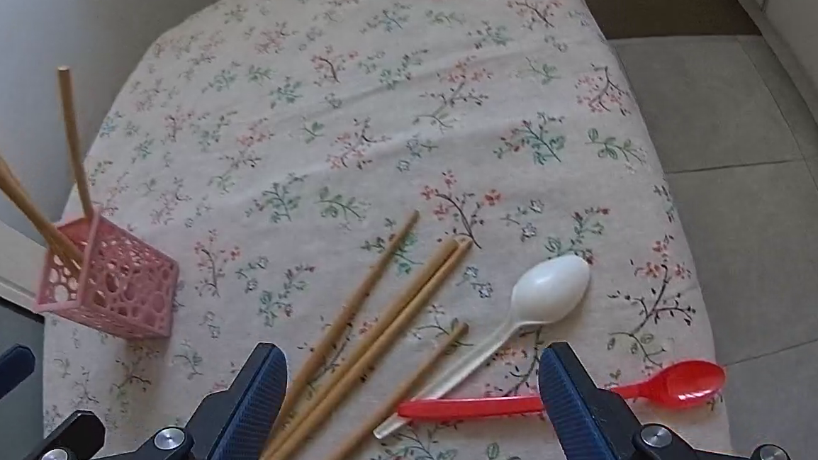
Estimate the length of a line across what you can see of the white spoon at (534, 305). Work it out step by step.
True size ≈ 11.3 cm
Endpoints: (447, 392), (582, 258)
Apparent size = √((582 - 447)² + (392 - 258)²) = 190 px
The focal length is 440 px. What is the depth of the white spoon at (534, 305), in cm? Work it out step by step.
Depth = focal length × true size / apparent size = 440 × 11.3 / 190 = 26.2 cm
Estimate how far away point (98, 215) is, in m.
0.252
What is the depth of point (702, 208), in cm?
54.8
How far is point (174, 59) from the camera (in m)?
0.506
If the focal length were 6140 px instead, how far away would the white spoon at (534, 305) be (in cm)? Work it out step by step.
Depth = focal length × true size / apparent size = 6140 × 11.3 / 190 = 365.2 cm
